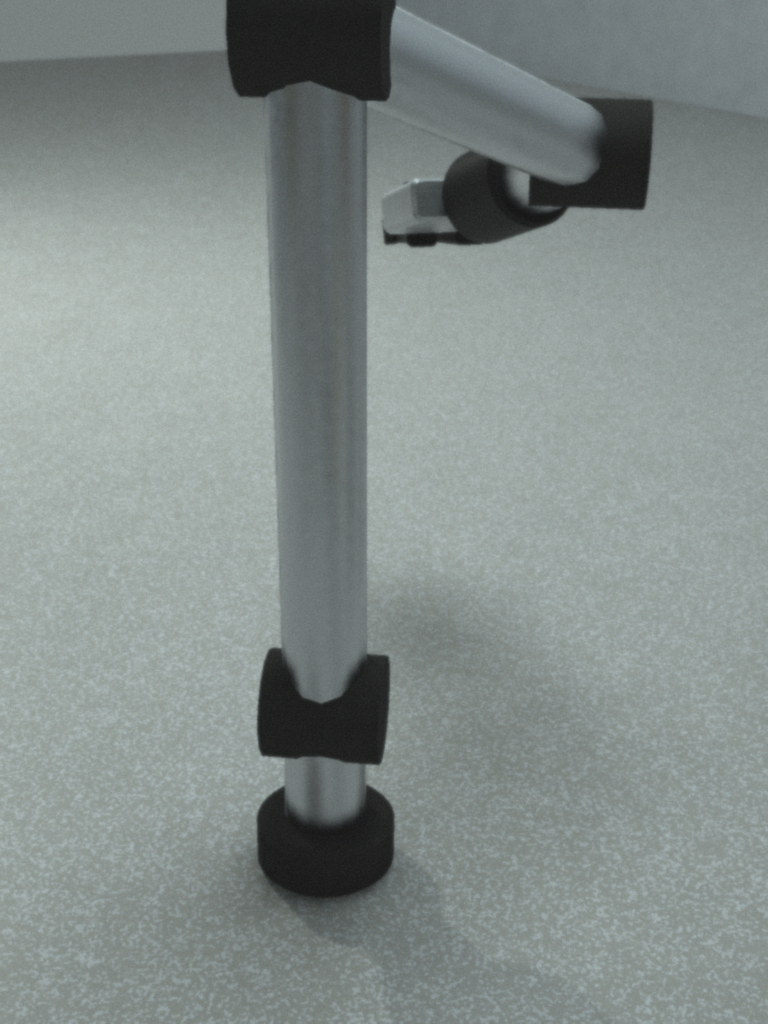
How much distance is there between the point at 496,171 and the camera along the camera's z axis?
924mm

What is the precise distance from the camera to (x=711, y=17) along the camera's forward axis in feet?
12.76

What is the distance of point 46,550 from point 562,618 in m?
0.47

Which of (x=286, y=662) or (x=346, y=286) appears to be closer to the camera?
(x=346, y=286)

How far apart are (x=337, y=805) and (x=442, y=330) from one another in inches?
46.65

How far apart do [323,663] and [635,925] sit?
243 mm

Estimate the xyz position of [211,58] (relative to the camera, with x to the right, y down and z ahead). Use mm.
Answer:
(-585, -1539, 4867)

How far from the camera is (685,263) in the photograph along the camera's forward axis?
7.615 ft

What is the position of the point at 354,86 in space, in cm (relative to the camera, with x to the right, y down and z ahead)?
(-1.4, -19.5, 65.7)

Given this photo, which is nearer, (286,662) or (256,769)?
(286,662)

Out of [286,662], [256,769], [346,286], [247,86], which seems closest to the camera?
[247,86]

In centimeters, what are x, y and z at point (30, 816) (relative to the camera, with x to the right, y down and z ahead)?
(-23.0, 19.8, 93.1)

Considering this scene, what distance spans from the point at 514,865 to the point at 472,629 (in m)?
0.31

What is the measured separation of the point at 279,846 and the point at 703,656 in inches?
17.03

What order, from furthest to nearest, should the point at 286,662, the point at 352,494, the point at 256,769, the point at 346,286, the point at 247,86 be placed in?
the point at 256,769, the point at 286,662, the point at 352,494, the point at 346,286, the point at 247,86

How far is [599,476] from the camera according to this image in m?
1.48

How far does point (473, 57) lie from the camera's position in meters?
0.73

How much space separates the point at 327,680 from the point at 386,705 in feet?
0.20

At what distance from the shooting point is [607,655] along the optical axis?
3.730 feet

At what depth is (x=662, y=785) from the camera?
0.97 metres

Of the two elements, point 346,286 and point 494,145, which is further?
point 494,145

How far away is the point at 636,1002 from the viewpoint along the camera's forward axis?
784 millimetres

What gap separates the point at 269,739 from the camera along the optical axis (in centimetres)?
82.9
